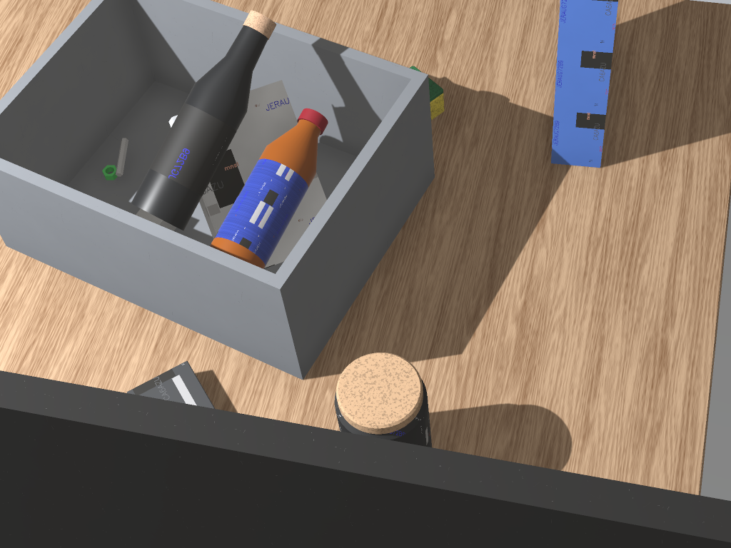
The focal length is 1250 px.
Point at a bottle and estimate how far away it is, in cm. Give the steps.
Pixel: (272, 193)
Endpoints: (251, 172), (301, 199)
Size in pixels = √((301 − 251)² + (199 − 172)²) = 57 px
Actual size ≈ 5.8 cm
Depth = focal length × actual size / size in pixels = 1250 × 5.8 / 57 = 127.2 cm
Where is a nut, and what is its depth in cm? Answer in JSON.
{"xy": [109, 170], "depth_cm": 148.5}
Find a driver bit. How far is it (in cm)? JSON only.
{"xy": [121, 157], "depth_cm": 148.0}
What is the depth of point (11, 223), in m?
1.379
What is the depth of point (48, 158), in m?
1.430
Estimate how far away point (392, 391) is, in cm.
113.2
